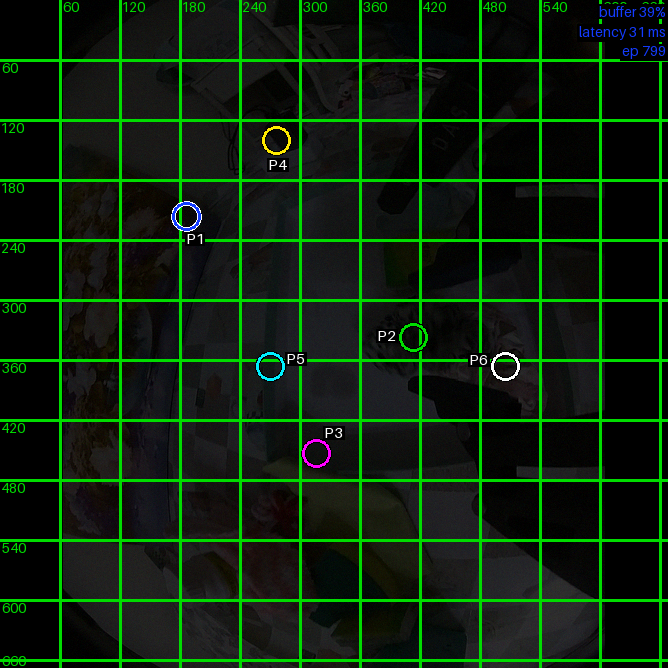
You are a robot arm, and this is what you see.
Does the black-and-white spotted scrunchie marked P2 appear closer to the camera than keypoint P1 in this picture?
Yes
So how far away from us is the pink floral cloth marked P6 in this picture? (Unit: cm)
13.7 cm.
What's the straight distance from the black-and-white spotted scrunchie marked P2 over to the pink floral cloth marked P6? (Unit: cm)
Somewhere around 6.5 cm.
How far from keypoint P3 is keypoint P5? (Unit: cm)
Close to 8.5 cm.
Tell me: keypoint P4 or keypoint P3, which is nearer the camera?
Keypoint P3 is closer to the camera.
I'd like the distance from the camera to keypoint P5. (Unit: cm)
About 22.6 cm from the camera.
